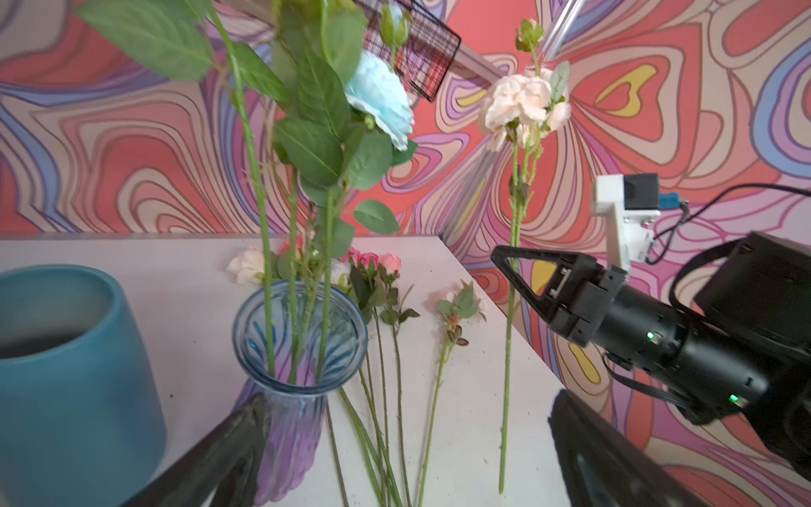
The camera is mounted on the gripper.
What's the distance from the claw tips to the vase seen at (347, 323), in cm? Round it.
17 centimeters.
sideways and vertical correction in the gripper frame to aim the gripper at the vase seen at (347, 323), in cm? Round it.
Left by 5 centimeters and down by 8 centimeters.
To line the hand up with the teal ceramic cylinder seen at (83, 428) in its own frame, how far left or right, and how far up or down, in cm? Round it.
Left by 21 centimeters and down by 9 centimeters.
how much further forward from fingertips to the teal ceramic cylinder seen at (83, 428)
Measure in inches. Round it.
2 inches.
